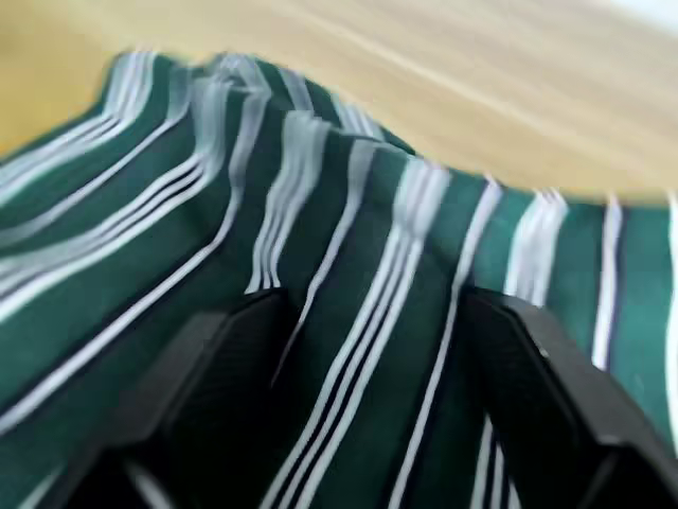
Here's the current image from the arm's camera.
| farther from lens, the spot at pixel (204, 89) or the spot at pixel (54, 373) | the spot at pixel (204, 89) |
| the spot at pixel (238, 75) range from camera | 0.13 m |
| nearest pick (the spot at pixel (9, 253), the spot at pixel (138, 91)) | the spot at pixel (9, 253) |
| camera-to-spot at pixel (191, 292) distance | 0.10 m |
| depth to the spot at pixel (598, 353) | 0.09 m |
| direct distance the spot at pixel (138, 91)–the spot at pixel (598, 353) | 0.18 m |
